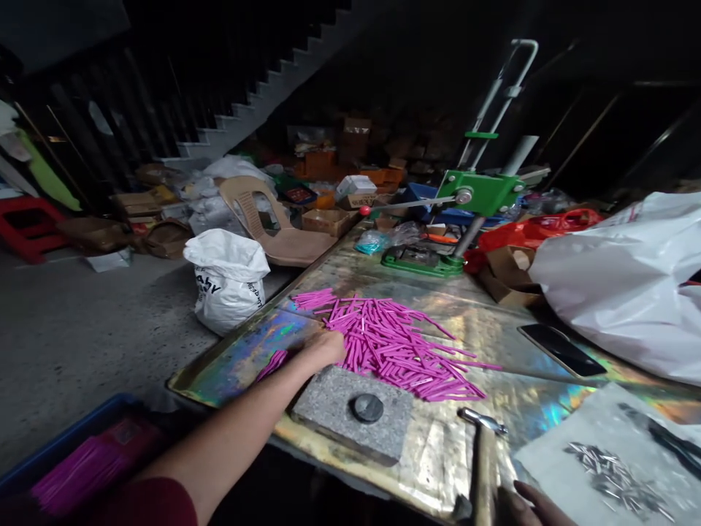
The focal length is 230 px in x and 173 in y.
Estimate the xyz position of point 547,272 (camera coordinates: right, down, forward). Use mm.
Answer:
(484, 33, 592)

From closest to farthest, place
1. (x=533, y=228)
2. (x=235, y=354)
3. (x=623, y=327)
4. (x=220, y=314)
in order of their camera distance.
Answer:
(x=235, y=354) → (x=623, y=327) → (x=533, y=228) → (x=220, y=314)

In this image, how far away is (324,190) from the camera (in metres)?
3.305

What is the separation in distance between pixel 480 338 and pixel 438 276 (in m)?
0.300

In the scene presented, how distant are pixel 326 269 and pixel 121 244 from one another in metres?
1.977

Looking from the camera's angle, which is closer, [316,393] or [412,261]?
[316,393]

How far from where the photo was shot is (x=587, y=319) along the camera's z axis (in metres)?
0.524

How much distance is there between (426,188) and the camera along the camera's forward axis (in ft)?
3.591

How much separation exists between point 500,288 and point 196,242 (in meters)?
1.077

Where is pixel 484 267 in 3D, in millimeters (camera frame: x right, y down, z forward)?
(422, 19, 749)

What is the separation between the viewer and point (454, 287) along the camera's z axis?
733 mm

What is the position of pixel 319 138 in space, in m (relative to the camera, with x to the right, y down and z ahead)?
(-0.548, -2.835, 3.945)

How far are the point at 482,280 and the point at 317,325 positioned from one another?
0.547m

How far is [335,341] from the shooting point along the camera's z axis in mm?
389

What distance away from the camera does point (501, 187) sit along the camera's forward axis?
0.597 m

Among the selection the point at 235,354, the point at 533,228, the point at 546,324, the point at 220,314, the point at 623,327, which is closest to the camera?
the point at 235,354

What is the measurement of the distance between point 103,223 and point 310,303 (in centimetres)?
196.0

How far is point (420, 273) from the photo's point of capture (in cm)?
78.5

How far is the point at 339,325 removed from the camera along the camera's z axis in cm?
51.6

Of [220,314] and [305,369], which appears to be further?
[220,314]

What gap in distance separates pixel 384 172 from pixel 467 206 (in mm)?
3925

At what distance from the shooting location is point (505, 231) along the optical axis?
0.670 meters

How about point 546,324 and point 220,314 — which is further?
point 220,314
